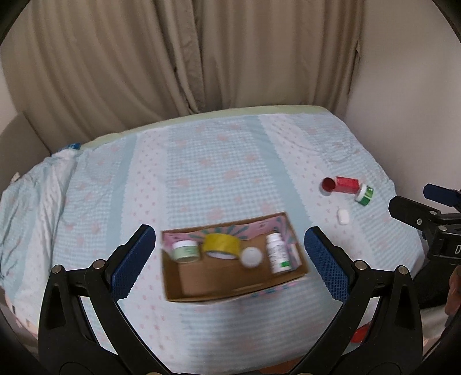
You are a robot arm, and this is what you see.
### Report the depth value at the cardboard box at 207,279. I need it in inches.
About 16.7 in.

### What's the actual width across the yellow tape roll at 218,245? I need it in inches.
About 3.7 in.

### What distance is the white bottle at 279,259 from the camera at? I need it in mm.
About 421 mm.

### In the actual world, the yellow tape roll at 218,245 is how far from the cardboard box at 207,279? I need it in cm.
About 11.7 cm.

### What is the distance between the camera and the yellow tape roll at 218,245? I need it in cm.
About 40.8 cm.

